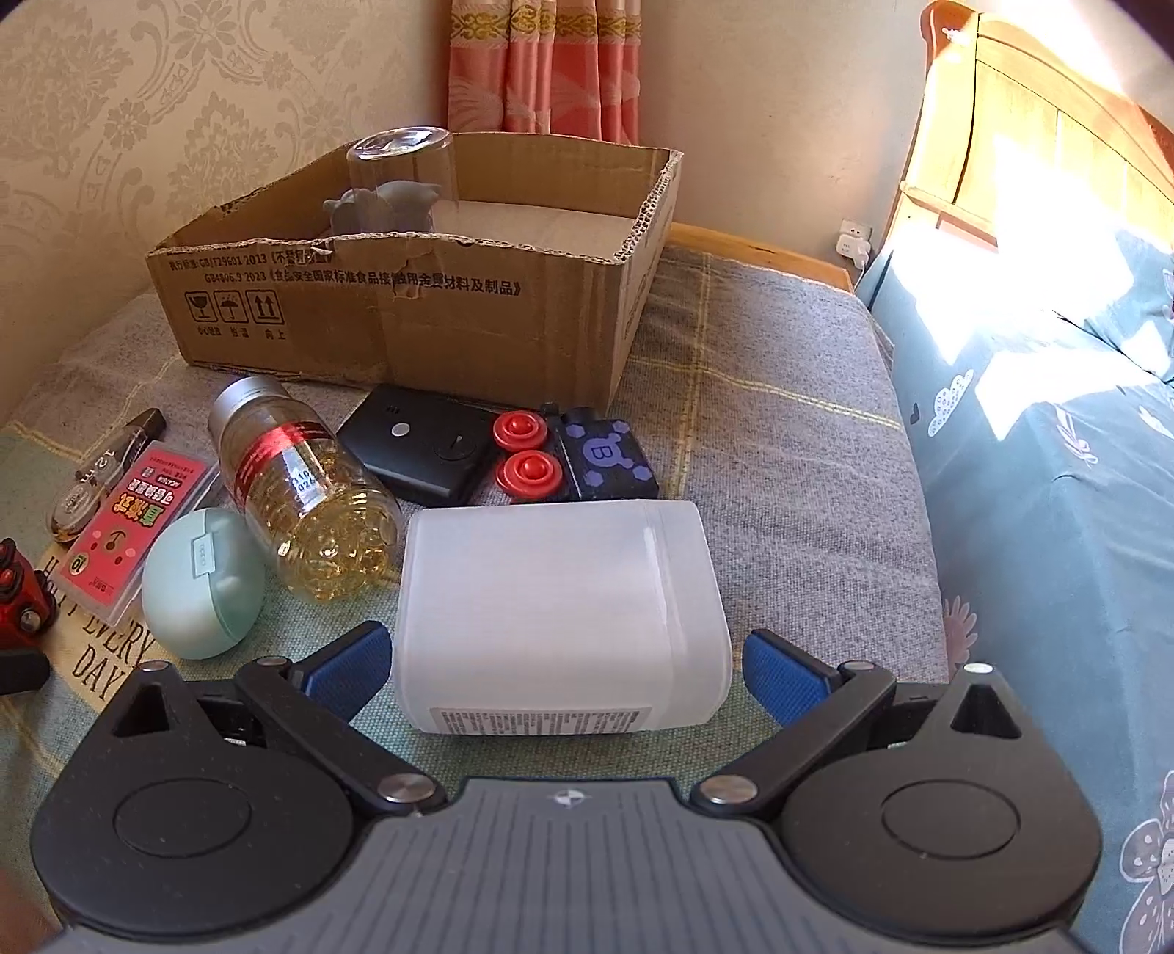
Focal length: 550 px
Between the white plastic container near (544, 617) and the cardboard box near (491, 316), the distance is 12.1 centimetres.
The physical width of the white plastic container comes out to 8.2 centimetres.
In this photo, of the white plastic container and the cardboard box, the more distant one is the cardboard box.
